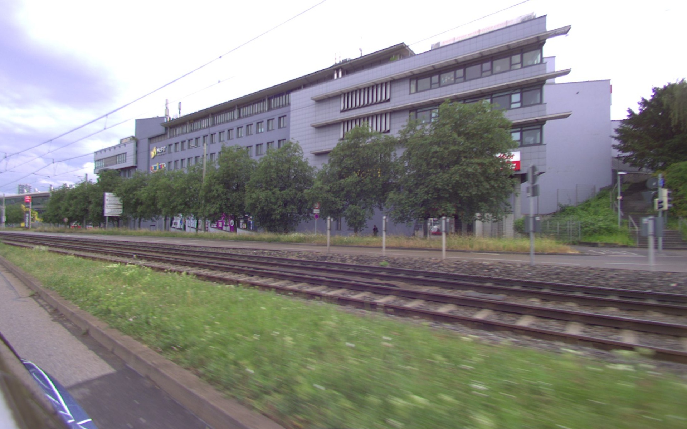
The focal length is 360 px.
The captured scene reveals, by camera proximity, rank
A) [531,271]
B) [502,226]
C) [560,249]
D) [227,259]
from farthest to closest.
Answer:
[502,226] → [560,249] → [227,259] → [531,271]

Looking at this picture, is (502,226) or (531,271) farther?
(502,226)

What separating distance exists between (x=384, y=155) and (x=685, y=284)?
1056 inches

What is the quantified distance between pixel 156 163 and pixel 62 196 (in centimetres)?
2197

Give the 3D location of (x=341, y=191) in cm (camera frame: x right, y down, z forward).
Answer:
(32, -178, 2991)

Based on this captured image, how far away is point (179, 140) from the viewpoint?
72529mm

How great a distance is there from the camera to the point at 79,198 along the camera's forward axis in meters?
68.3

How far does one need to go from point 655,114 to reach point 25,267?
42.8 meters

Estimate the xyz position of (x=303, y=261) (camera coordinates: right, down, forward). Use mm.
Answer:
(-1363, 1826, 13931)

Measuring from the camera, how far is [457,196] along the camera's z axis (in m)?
24.7

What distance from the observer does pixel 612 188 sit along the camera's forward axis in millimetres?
39292

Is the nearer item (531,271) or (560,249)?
(531,271)

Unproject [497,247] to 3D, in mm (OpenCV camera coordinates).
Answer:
(9403, 1940, 21067)

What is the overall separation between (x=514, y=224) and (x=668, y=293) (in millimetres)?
32067

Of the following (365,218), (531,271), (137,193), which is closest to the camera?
(531,271)

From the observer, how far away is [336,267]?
1256cm

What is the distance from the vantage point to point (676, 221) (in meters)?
24.8

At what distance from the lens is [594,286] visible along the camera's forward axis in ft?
26.9

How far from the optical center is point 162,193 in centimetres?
4583

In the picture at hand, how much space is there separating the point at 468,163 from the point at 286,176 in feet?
55.8

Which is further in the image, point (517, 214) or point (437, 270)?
point (517, 214)

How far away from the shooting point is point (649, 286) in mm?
8148

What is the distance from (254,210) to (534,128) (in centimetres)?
2679
